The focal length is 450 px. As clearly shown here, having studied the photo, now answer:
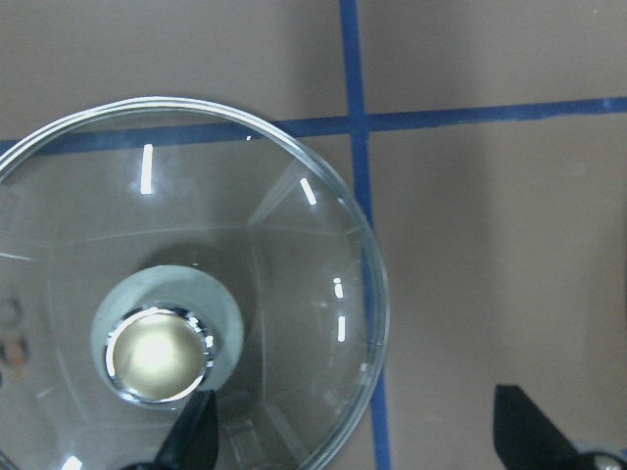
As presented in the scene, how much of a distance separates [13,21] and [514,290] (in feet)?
1.12

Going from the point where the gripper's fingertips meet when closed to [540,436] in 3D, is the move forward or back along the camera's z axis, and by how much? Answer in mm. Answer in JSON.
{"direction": "back", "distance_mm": 45}

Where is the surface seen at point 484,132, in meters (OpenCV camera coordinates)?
(0.108, -0.066, 0.294)

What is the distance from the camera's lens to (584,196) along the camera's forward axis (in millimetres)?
303

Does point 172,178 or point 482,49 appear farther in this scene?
point 482,49

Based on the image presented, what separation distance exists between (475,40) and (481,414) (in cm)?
24.8

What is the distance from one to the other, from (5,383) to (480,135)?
32.5cm

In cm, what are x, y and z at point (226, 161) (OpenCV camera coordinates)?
(-5.3, -4.3, 26.6)

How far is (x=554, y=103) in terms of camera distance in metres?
0.30

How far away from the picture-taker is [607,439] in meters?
0.32

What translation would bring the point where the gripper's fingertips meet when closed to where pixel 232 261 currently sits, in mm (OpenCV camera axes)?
(-63, -42, 110)

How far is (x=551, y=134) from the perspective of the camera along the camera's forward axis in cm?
29.8

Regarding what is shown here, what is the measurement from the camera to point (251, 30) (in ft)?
0.87

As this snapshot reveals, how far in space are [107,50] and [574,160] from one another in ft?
0.98

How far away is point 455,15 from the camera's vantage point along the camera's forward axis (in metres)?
0.29

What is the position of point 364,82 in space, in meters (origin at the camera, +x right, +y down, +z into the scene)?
(0.029, -0.094, 0.281)

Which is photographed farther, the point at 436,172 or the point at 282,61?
the point at 436,172

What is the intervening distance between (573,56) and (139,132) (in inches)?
11.11

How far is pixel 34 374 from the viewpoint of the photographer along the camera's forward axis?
0.854 ft

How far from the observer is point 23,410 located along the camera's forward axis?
0.858ft

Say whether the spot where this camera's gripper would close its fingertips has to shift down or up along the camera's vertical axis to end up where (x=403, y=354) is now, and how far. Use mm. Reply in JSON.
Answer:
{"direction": "down", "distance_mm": 21}

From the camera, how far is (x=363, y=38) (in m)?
0.28

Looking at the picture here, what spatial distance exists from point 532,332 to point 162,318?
240mm

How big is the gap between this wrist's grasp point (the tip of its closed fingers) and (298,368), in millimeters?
125
